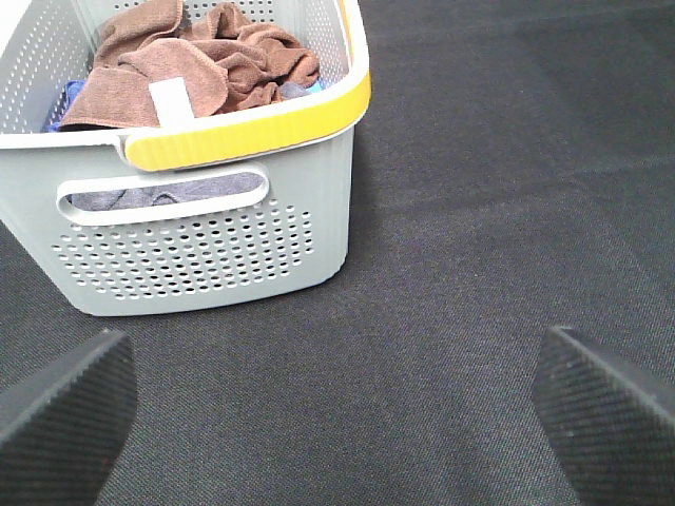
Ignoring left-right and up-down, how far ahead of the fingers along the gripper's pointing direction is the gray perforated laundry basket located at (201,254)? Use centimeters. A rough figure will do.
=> Roughly 23 cm.
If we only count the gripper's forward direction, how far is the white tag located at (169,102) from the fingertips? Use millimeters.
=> About 314 mm.
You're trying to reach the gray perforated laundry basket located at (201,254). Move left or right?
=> left
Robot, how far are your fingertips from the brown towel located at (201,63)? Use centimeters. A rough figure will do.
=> That's about 37 cm.
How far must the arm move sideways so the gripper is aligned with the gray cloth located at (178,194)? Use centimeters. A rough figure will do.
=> Maybe 11 cm to the left.
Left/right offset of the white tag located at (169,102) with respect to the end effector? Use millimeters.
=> My estimate is 124 mm to the left.
